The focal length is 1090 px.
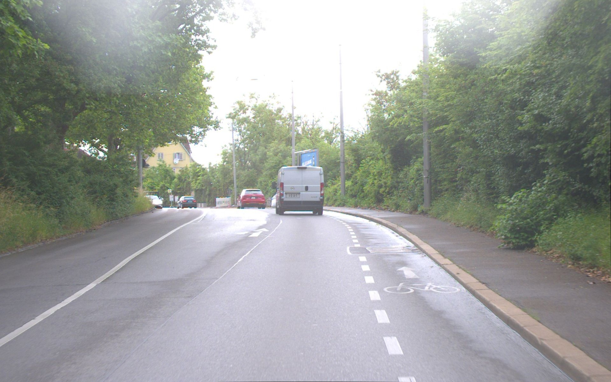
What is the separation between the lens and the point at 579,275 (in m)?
14.9

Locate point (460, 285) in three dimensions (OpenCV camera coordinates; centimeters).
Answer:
(214, 133, 1486)

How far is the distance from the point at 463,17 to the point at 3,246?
1233 cm

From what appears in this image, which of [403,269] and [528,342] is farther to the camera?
[403,269]

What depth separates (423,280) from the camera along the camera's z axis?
1549cm

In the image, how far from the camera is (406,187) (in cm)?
5100

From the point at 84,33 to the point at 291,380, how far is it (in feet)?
90.3

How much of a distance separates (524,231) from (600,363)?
1140cm

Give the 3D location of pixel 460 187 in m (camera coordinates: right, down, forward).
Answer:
(5.28, 0.01, 36.60)

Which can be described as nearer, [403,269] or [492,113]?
[403,269]

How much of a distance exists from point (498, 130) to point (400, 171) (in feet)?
87.2

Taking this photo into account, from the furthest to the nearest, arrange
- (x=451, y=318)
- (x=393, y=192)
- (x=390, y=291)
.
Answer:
(x=393, y=192), (x=390, y=291), (x=451, y=318)

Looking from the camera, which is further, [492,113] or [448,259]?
[492,113]

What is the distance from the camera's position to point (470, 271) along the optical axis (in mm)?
16193

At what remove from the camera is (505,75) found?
74.6 ft

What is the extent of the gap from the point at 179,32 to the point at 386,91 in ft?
63.0

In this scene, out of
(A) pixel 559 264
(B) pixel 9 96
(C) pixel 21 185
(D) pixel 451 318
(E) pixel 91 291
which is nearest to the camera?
(D) pixel 451 318

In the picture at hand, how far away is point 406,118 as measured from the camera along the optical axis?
168 feet

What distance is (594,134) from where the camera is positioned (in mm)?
18150

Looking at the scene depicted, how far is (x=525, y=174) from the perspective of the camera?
80.6ft

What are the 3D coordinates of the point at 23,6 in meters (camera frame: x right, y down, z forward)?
(-5.63, -3.60, 21.91)

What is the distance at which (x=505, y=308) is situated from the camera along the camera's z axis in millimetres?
11584

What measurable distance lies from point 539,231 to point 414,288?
5.48m
